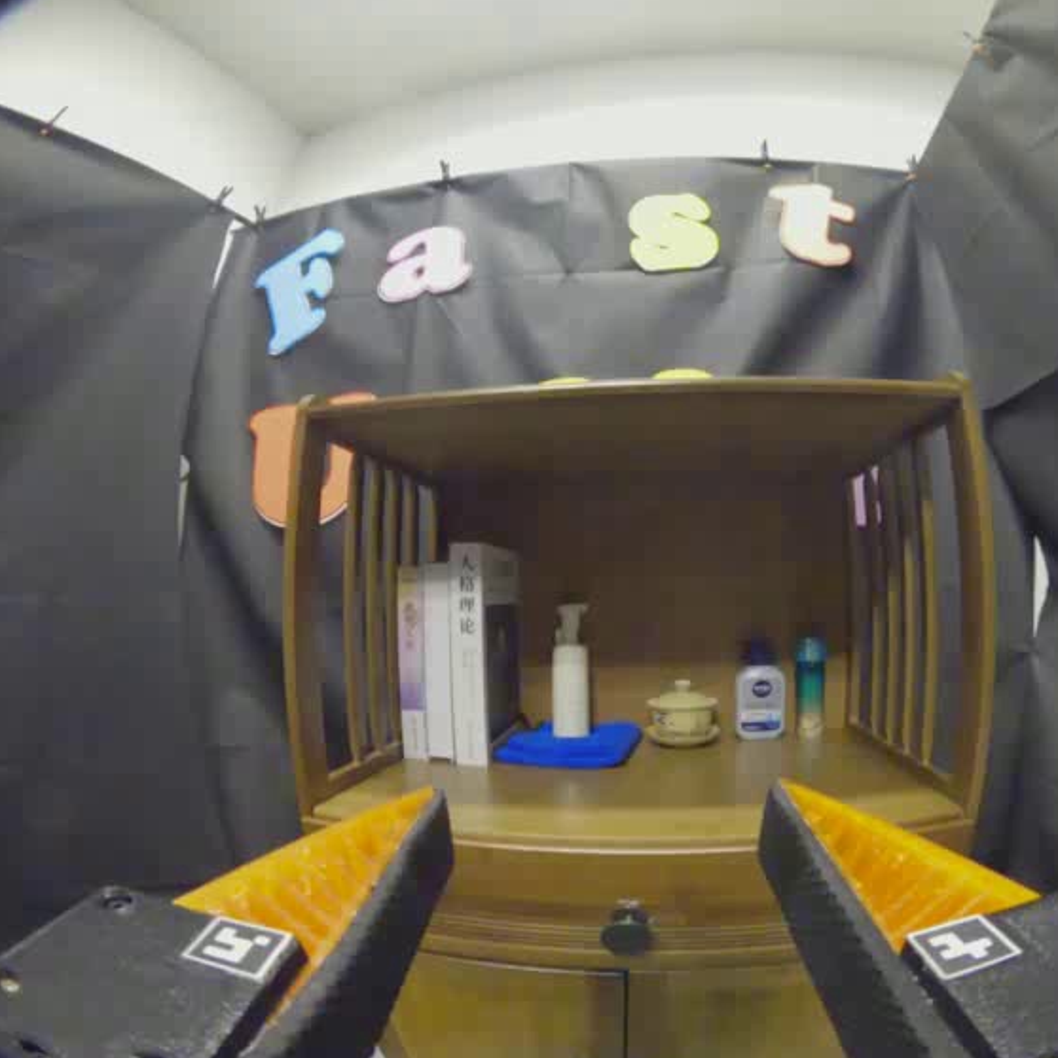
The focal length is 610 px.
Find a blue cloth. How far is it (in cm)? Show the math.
Position in the image: (535, 747)
Endpoints: (503, 745), (638, 745)
Size in pixels = 638 - 503 = 135 px
Actual size ≈ 15.1 cm
Depth = focal length * actual size / size in pixels = 610 * 15.1 / 135 = 68.2 cm
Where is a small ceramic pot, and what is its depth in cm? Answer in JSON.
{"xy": [679, 710], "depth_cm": 68.7}
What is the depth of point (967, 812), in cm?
38.8
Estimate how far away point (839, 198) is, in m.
1.259
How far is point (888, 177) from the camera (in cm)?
127.2
